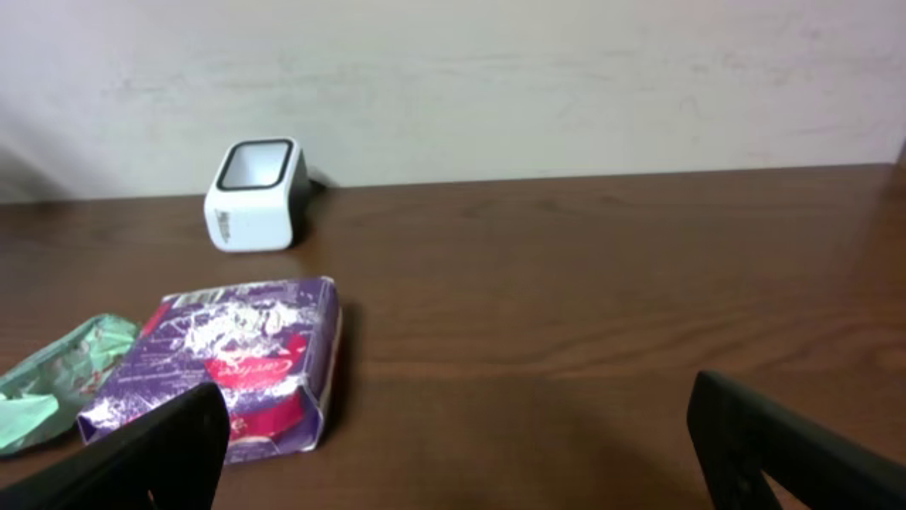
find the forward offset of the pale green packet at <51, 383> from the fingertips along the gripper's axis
The pale green packet at <51, 383>: 149mm.
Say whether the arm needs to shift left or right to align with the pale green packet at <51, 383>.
Going by the photo, left.
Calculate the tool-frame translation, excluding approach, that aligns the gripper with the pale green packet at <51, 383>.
It's 247mm left and 119mm down.
